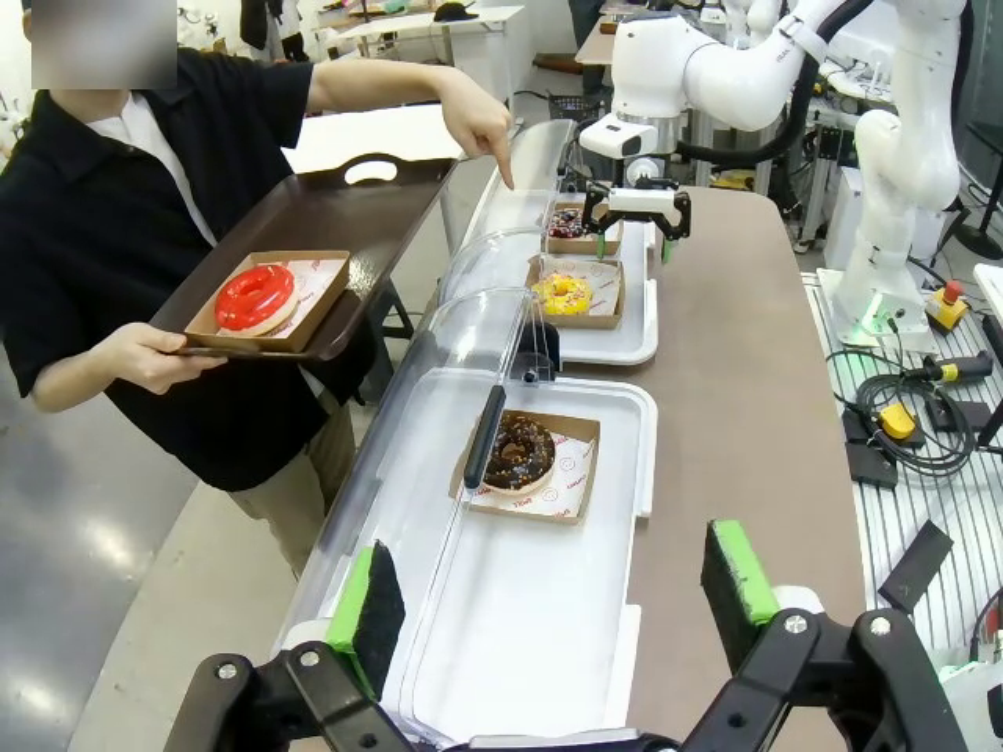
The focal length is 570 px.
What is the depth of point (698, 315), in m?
0.784
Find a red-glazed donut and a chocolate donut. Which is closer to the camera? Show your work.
Red-glazed donut: at (256, 301), depth ≈ 47.0 cm
Chocolate donut: at (521, 462), depth ≈ 60.0 cm
Depths: 47.0 < 60.0
Answer: red-glazed donut
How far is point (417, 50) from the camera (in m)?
3.327
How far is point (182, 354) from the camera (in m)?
0.472
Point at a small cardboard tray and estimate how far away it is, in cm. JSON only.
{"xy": [318, 298], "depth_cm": 47.0}
